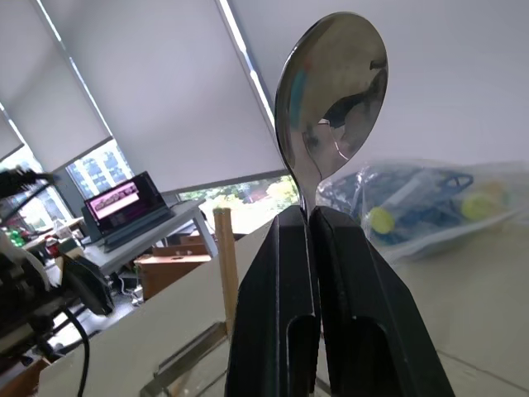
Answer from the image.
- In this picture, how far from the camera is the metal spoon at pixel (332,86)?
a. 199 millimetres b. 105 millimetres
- b
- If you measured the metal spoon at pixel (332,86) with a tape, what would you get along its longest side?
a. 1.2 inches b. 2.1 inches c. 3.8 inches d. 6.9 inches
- b
